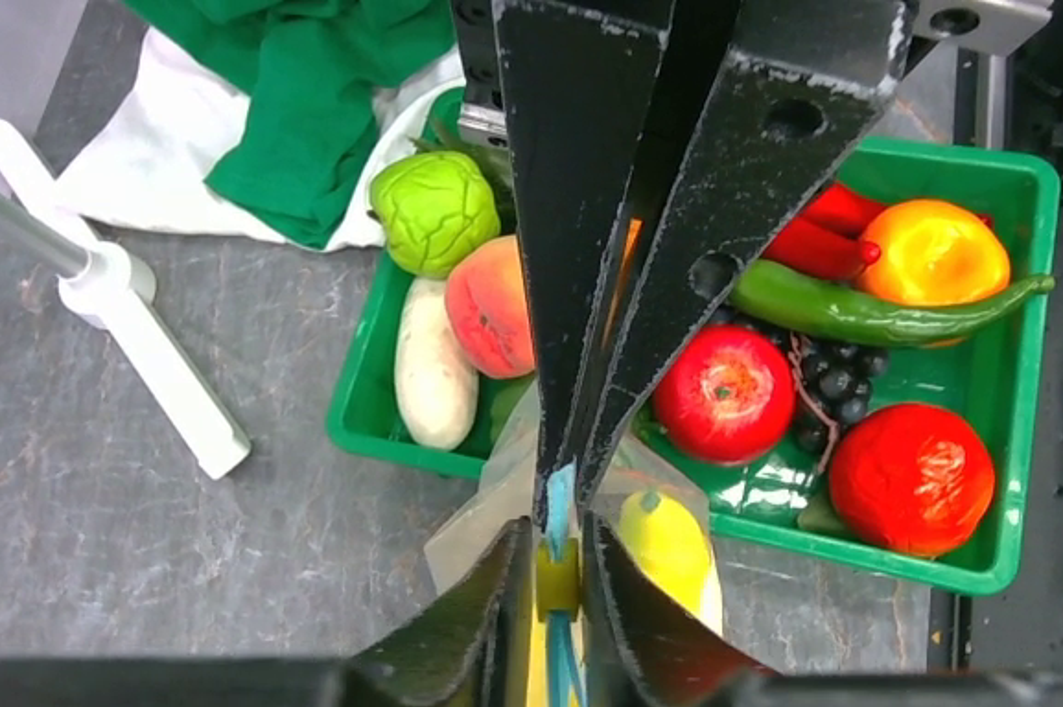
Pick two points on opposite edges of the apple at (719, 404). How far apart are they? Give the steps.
Actual span: about 7.5 cm
Endpoints: (677, 447), (776, 348)
Apparent span = sqrt((776 - 677)^2 + (447 - 348)^2) = 140 px
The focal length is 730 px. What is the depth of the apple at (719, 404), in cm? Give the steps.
Depth = focal length * actual span / apparent span = 730 * 7.5 / 140 = 39.1 cm
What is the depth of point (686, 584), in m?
0.228
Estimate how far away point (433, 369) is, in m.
0.415
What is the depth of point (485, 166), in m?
0.423
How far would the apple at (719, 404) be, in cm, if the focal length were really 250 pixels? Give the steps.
Depth = focal length * actual span / apparent span = 250 * 7.5 / 140 = 13.4 cm
